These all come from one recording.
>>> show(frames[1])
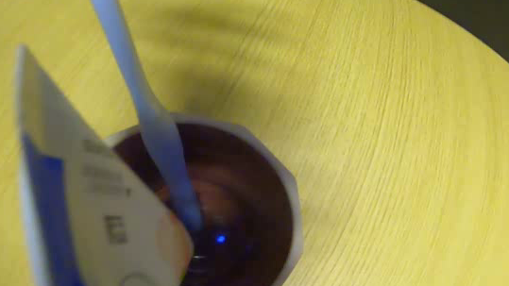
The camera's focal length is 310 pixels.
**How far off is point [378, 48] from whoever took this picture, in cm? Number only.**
27.4

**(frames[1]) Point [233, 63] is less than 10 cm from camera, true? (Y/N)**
N

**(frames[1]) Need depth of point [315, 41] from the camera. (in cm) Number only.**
26.4

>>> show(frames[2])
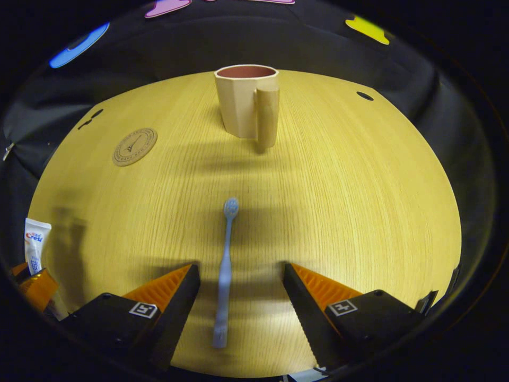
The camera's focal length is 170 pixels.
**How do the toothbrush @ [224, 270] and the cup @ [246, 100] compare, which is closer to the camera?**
toothbrush

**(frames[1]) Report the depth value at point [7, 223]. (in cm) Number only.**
16.6

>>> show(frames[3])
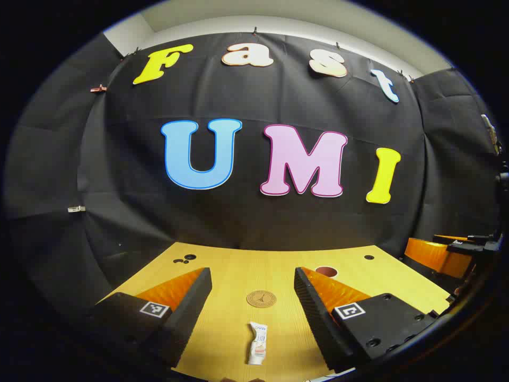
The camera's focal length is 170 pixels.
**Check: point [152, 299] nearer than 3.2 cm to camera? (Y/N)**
N

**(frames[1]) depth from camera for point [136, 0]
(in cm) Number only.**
25.9

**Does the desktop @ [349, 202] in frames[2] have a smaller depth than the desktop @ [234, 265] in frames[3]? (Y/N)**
Y

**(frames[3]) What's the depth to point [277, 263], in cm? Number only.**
63.2

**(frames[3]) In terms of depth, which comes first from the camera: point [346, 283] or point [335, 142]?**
point [346, 283]

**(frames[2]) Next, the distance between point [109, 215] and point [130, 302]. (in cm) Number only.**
16.6

